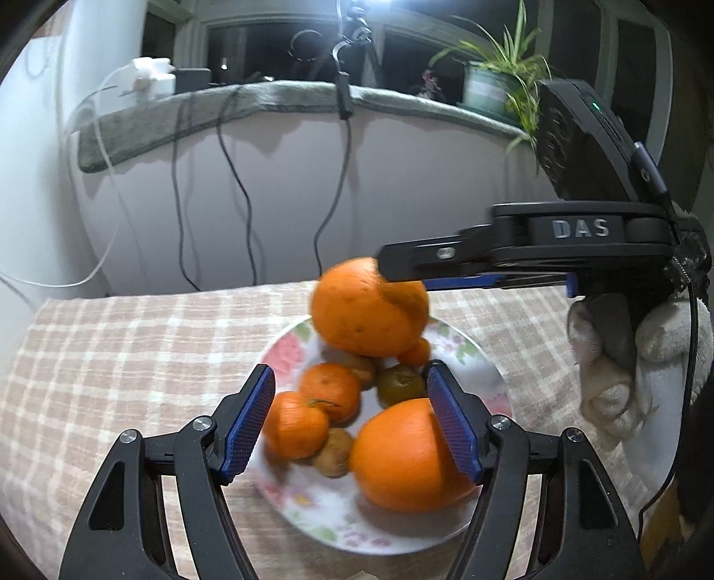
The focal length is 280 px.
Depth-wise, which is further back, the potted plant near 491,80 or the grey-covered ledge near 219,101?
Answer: potted plant
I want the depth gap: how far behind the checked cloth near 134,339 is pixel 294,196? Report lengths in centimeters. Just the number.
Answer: 19.1
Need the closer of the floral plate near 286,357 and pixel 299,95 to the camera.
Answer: floral plate near 286,357
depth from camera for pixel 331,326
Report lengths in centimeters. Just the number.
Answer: 15.4
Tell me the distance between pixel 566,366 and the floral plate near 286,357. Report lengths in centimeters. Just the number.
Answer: 28.1
